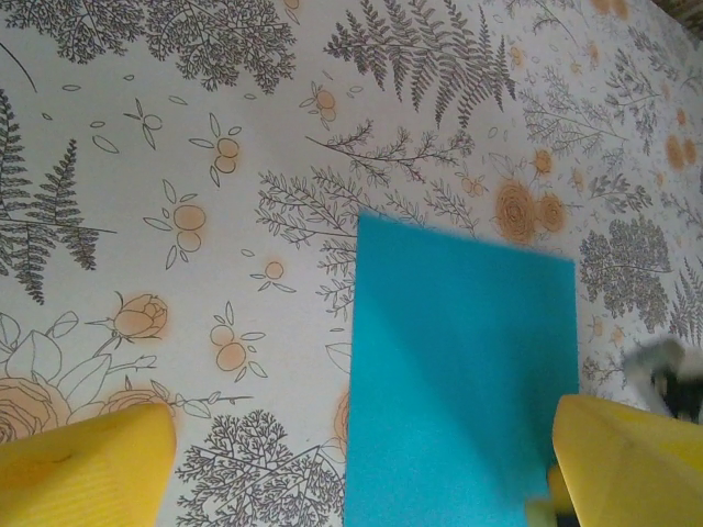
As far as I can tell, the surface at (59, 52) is 0.16 m from the camera.
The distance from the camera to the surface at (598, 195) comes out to 0.36 m.
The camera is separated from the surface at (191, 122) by 0.18 m.
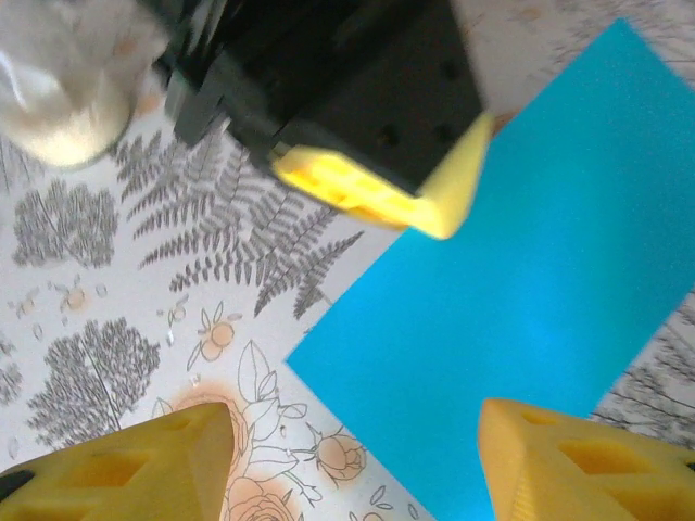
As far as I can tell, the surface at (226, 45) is 0.09 m from the camera.
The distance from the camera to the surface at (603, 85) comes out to 0.17 m.
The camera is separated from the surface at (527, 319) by 0.15 m.
